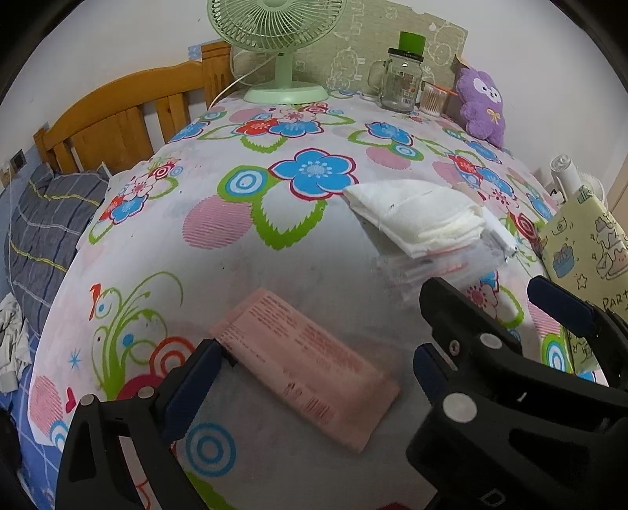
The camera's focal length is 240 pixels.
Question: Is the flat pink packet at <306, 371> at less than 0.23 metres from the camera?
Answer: Yes

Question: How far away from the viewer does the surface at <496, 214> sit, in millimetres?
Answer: 211

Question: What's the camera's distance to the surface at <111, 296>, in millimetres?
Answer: 123

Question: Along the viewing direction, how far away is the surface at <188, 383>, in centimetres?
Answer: 7.6

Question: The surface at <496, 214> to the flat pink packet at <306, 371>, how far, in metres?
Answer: 0.259

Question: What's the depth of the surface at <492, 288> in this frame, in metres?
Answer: 0.150

